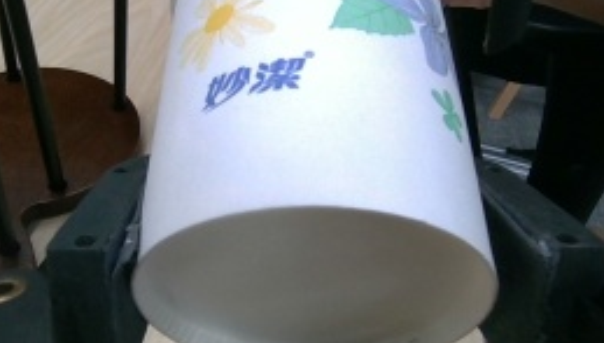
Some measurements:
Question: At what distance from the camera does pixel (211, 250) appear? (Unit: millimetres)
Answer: 61 mm

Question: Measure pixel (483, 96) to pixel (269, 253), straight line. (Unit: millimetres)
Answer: 1692 mm

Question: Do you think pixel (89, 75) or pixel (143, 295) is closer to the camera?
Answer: pixel (143, 295)

